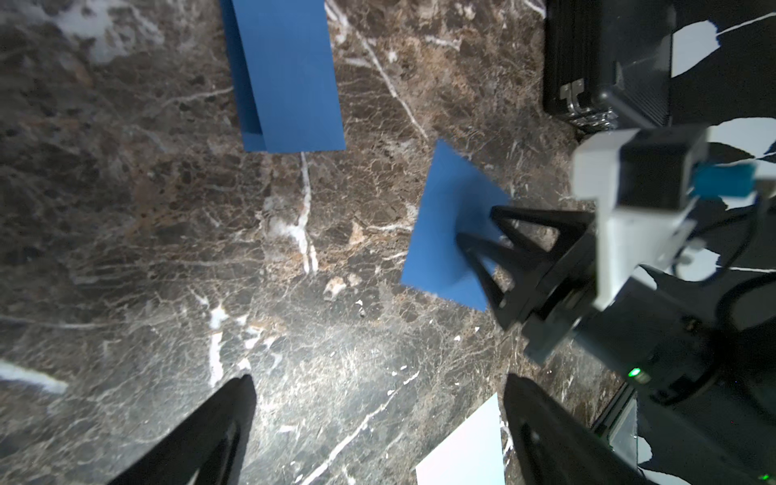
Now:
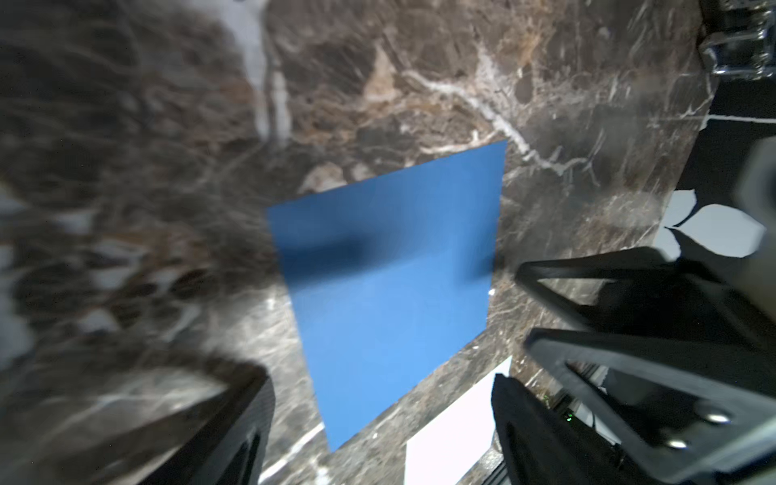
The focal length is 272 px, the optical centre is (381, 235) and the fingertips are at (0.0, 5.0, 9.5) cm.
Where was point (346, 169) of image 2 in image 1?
[345, 278]
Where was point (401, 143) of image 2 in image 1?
[371, 258]
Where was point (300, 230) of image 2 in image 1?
[325, 311]
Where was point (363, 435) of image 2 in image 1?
[377, 454]
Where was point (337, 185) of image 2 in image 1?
[341, 286]
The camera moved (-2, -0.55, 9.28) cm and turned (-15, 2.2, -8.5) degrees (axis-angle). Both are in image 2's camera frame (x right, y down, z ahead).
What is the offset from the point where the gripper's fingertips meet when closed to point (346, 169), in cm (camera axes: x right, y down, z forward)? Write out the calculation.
Match in image 1: (345, 278)
Lens distortion: small, but non-square pixels can throw off triangulation
Depth ≈ 9.0 cm
Right of the camera ≈ -1.1 cm
Down from the camera ≈ -2.0 cm
Offset = (right, down, depth) − fingertips = (-1.1, -2.0, 9.0) − (0.0, 5.0, 9.5) = (-1.1, -7.0, -0.5) cm
Between the fingers? no
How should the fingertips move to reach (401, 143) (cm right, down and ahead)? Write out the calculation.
Match in image 1: (371, 258)
Lens distortion: small, but non-square pixels can throw off triangulation
Depth ≈ 9.9 cm
Right of the camera ≈ 0.7 cm
Down from the camera ≈ -3.1 cm
Offset = (right, down, depth) − fingertips = (0.7, -3.1, 9.9) − (0.0, 5.0, 9.5) = (0.7, -8.1, 0.4) cm
Between the fingers? no
